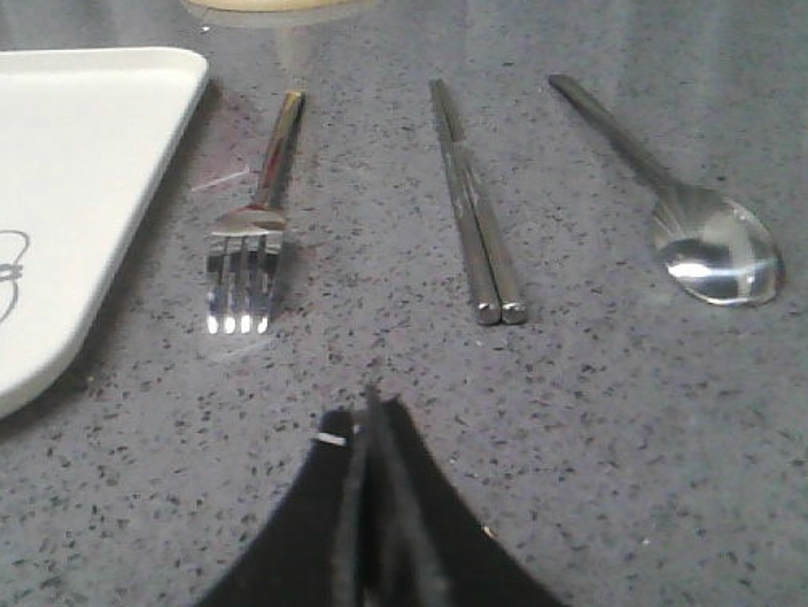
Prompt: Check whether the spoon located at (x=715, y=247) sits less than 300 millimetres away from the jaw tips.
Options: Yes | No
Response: Yes

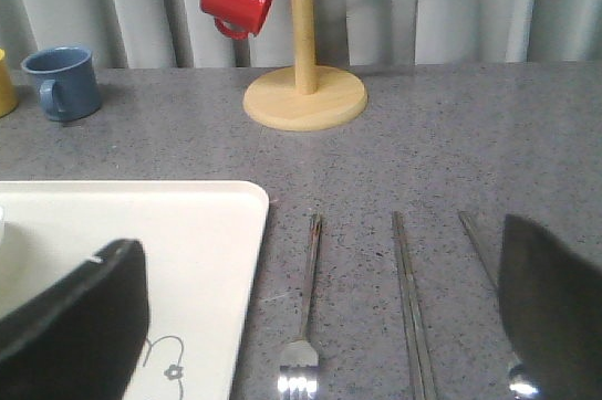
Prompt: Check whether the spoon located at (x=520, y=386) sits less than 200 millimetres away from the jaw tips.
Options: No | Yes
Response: No

